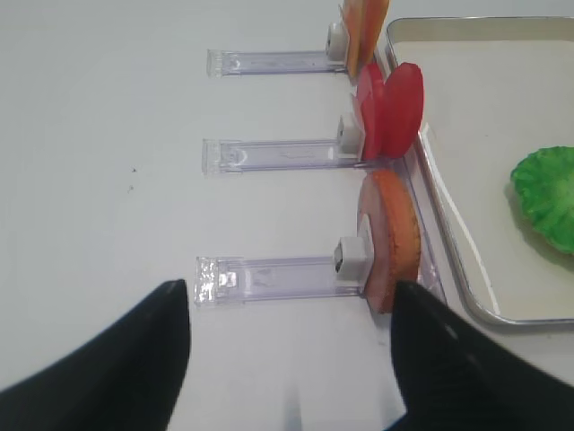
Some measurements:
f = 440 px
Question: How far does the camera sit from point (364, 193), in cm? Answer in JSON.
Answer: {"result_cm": 31.4}

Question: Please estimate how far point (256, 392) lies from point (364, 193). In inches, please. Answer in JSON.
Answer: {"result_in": 6.0}

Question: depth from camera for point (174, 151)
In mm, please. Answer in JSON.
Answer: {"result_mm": 414}

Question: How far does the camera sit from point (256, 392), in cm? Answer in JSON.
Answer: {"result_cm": 29.2}

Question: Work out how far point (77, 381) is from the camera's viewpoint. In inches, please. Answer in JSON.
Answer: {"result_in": 2.8}

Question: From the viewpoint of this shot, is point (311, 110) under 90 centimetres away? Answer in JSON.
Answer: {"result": true}

